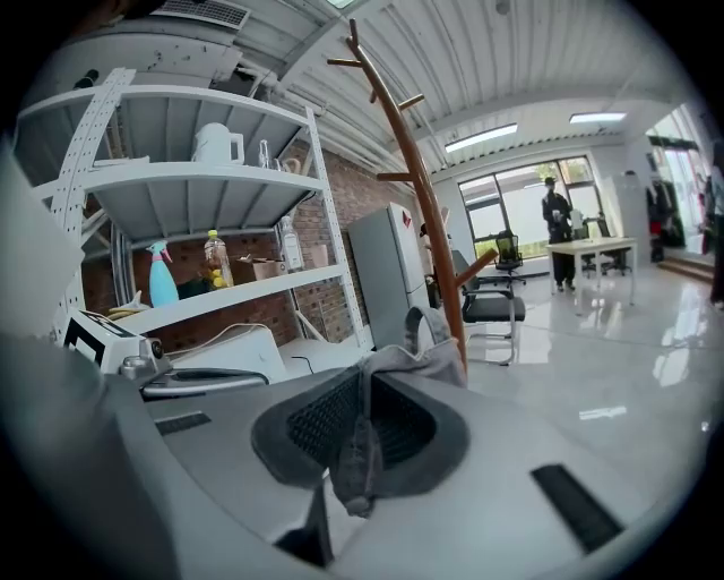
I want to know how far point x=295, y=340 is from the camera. 1105 mm
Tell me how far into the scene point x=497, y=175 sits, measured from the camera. 2826 mm
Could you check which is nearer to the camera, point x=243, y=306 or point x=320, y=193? Point x=320, y=193
